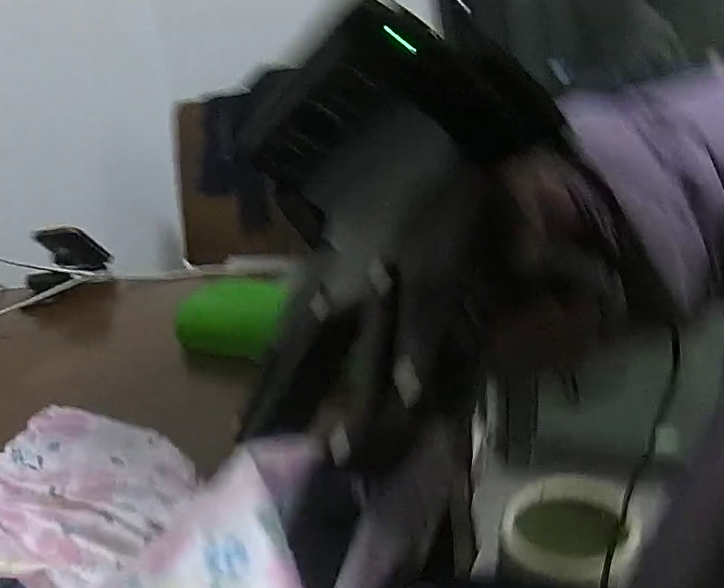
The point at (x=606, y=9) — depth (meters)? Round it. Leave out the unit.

1.3

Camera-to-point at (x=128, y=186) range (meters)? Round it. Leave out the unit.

1.2

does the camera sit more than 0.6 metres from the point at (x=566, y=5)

Yep

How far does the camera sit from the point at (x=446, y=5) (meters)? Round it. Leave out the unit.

1.2

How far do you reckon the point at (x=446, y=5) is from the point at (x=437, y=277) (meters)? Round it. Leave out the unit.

1.2

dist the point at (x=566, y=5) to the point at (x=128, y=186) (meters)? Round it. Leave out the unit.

1.0

